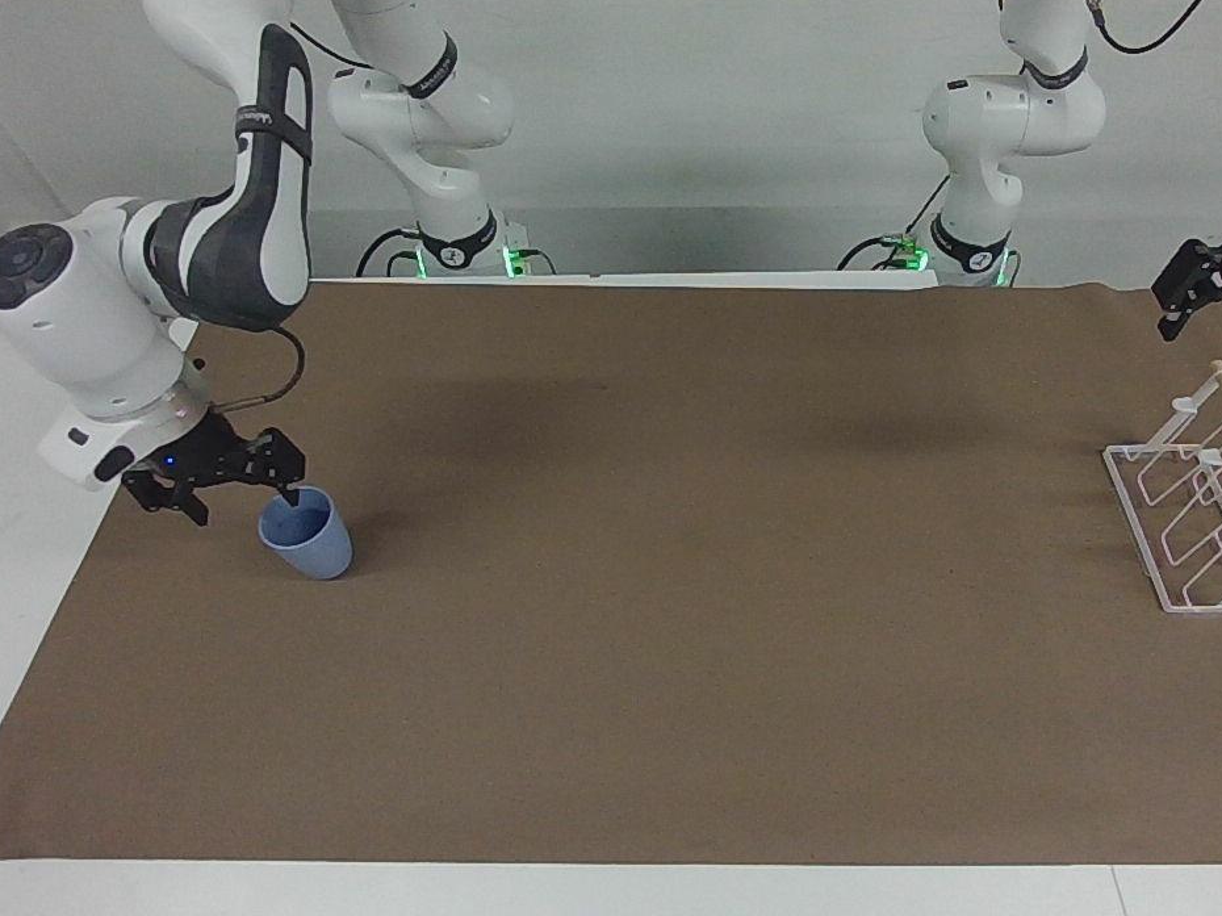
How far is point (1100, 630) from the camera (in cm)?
92.6
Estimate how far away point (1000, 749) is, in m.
0.850
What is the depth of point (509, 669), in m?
0.891
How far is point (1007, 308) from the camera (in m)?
1.222
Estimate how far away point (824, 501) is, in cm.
102.4
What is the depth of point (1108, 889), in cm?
77.4
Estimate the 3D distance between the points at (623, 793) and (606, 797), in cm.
1.7
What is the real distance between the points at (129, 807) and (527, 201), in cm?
140.6
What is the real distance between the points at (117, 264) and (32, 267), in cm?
6.7
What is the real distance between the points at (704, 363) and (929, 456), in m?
0.337
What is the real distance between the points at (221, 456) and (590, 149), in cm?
122.6
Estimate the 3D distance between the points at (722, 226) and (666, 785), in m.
1.415
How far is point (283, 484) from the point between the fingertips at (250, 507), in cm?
7.1
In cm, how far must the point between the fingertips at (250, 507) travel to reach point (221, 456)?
12.4
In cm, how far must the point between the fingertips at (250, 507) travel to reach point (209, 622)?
17.8
